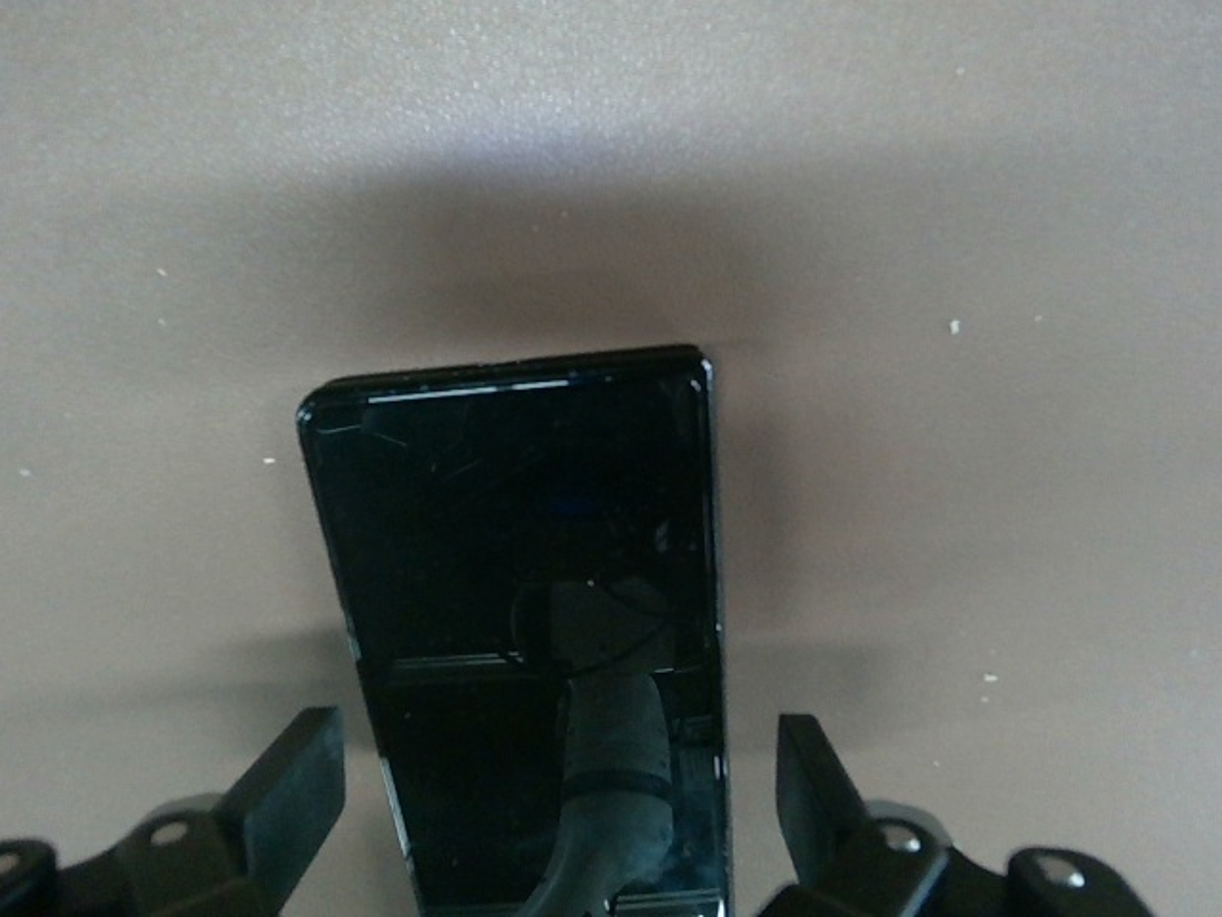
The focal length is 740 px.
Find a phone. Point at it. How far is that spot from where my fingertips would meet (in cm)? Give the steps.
Where the fingertips would meet: at (567, 730), depth ~ 16.4 cm
Phone: at (520, 511), depth ~ 12.9 cm
Forward = object depth - fingertip depth = 12.9 - 16.4 = -3.5 cm
Right of the fingertips ~ -0.6 cm
Down from the fingertips ~ -5.1 cm
Distance = sqrt(forward**2 + right**2 + down**2) = sqrt((-3.5)**2 + (-0.6)**2 + (-5.1)**2) = 6.2 cm
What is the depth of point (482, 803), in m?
0.150
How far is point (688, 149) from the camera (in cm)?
12.1
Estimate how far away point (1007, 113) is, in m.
0.120
